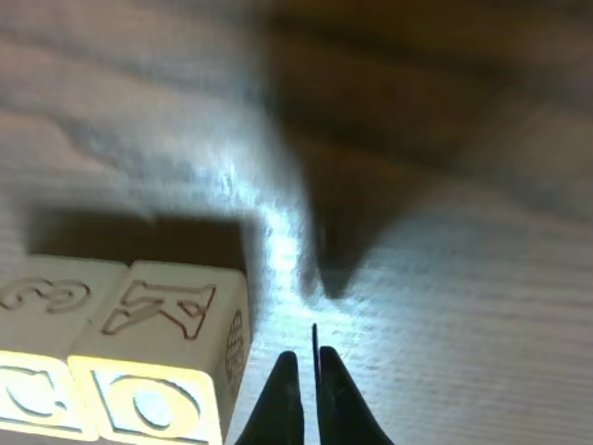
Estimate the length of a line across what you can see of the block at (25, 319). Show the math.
True size ≈ 4.0 cm
Edge pixels: (6, 428), (37, 257)
Size in pixels = sqrt((37 - 6)^2 + (428 - 257)^2) = 174 px
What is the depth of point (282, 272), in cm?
10.2
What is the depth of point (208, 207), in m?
0.094
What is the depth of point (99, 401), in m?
0.086
